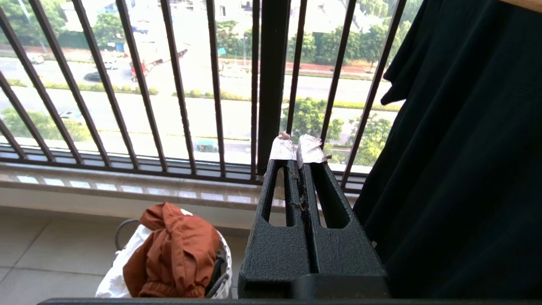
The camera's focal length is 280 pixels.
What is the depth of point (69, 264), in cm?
104.5
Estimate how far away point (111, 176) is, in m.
1.07
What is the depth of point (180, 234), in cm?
71.9
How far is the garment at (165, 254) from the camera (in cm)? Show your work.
True span ≈ 20.4 cm
Edges: (140, 246), (212, 271)
Span in pixels = √((212 - 140)² + (271 - 246)²) = 76 px
Depth = focal length × true span / span in pixels = 280 × 20.4 / 76 = 75.2 cm
